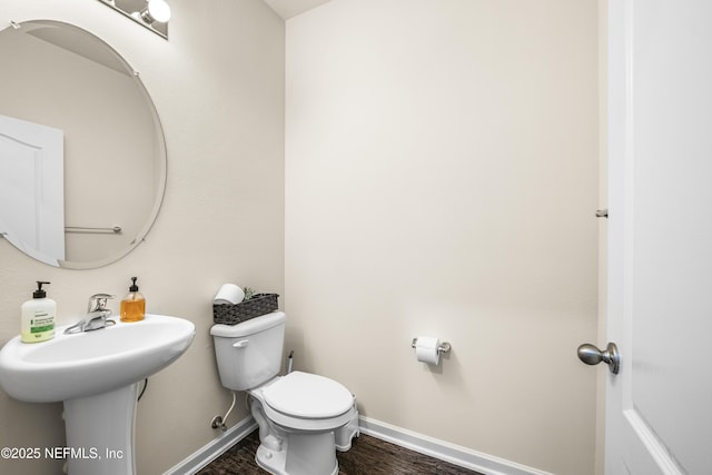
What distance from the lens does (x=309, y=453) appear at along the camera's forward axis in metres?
1.38

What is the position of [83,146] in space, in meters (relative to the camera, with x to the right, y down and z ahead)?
(-1.02, -0.34, 1.13)

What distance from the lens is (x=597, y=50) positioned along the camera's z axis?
1.26 metres

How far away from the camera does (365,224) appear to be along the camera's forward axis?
5.89 feet

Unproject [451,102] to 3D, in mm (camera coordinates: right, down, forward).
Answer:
(490, -693, 1563)

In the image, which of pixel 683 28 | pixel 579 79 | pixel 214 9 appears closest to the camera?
pixel 683 28

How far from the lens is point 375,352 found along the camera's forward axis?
5.81 feet

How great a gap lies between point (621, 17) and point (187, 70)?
164 centimetres

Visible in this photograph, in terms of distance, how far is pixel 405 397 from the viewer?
168 centimetres

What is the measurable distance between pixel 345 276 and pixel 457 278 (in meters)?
0.66

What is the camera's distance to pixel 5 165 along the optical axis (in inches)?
37.6

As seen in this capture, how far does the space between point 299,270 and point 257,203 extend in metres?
0.51

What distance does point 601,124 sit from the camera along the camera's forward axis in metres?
1.21

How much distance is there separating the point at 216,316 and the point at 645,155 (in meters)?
1.70

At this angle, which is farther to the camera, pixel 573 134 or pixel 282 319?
pixel 282 319

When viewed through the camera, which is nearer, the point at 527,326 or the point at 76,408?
the point at 76,408

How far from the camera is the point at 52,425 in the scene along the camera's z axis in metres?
1.04

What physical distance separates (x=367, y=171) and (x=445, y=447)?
1540 mm

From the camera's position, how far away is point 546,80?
1.36 meters

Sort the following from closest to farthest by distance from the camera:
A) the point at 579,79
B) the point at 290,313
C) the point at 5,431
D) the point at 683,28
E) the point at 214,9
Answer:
the point at 683,28
the point at 5,431
the point at 579,79
the point at 214,9
the point at 290,313

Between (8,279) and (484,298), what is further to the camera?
(484,298)

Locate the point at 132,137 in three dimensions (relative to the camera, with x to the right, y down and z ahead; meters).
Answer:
(-0.93, -0.42, 1.27)

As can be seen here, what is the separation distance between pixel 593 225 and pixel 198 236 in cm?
180
